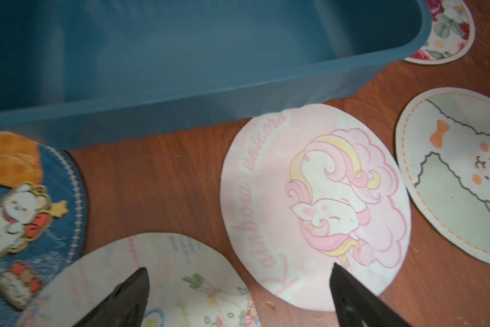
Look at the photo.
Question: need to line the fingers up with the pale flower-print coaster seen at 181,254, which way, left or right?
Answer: left

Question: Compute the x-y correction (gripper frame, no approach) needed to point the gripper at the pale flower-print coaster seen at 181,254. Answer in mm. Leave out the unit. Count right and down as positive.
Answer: [-49, 40]

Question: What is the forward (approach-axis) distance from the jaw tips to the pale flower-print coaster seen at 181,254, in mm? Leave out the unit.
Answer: 42

